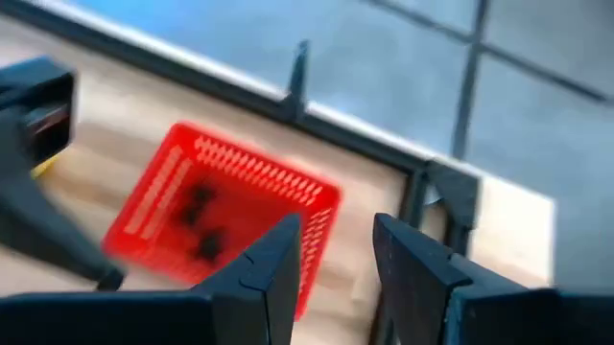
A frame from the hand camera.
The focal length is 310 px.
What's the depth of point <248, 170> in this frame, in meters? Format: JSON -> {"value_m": 0.287}
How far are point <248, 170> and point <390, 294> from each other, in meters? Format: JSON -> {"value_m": 0.217}
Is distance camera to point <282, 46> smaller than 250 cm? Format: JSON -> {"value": true}
